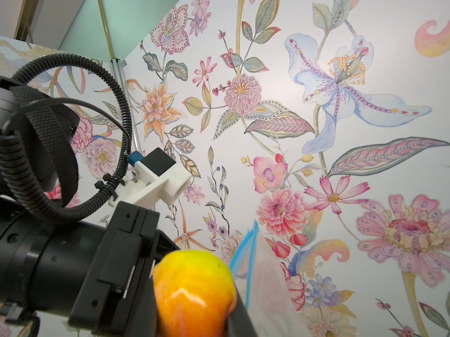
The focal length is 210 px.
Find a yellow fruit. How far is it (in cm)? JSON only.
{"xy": [193, 289], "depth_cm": 6.6}
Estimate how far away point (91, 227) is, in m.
0.140
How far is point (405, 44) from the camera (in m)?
0.330
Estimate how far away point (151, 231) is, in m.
0.127
